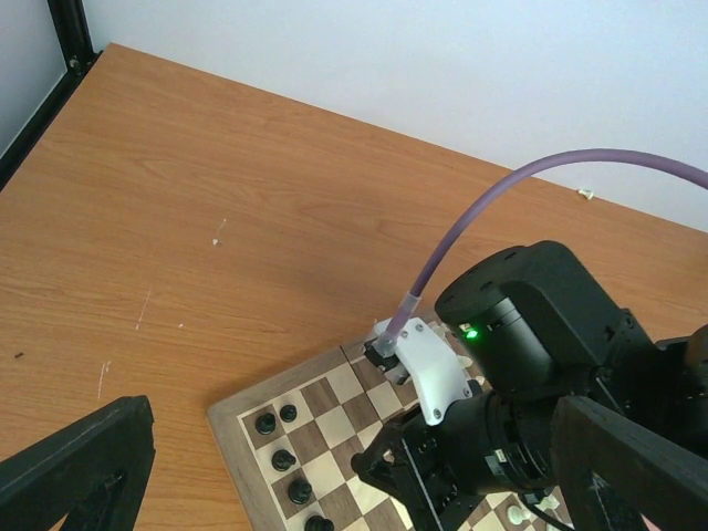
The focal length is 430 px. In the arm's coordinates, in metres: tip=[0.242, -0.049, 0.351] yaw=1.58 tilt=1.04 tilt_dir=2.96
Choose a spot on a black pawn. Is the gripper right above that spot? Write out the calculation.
Black pawn: pixel (267, 420)
Where the gripper would land: (231, 513)
Offset right in the picture ≈ 0.017 m
Offset up in the picture ≈ 0.070 m
Picture right, in the arm's axes = (cos(yaw), sin(yaw)) = (cos(1.58), sin(1.58)) = (-0.009, 1.000)
Picture up, in the arm's axes = (-sin(yaw), cos(yaw)) = (-1.000, -0.009)
Move = offset right · picture right + offset up · picture up = 0.017 · (-0.009, 1.000) + 0.070 · (-1.000, -0.009) = (-0.070, 0.016) m
Target = tip + move = (0.242, -0.049) + (-0.070, 0.016) = (0.172, -0.033) m
Distance to move = √((-0.070)² + 0.016²) = 0.072 m
Lined up (within 0.02 m)? 0.072 ≥ 0.02, so no
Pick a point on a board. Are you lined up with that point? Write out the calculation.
Board: pixel (343, 398)
Where the gripper would land: (231, 513)
Offset right in the picture ≈ 0.090 m
Offset up in the picture ≈ 0.099 m
Picture right, in the arm's axes = (cos(yaw), sin(yaw)) = (cos(1.58), sin(1.58)) = (-0.009, 1.000)
Picture up, in the arm's axes = (-sin(yaw), cos(yaw)) = (-1.000, -0.009)
Move = offset right · picture right + offset up · picture up = 0.090 · (-0.009, 1.000) + 0.099 · (-1.000, -0.009) = (-0.100, 0.089) m
Target = tip + move = (0.242, -0.049) + (-0.100, 0.089) = (0.142, 0.040) m
Distance to move = √((-0.100)² + 0.089²) = 0.134 m
Lined up (within 0.02 m)? 0.134 ≥ 0.02, so no
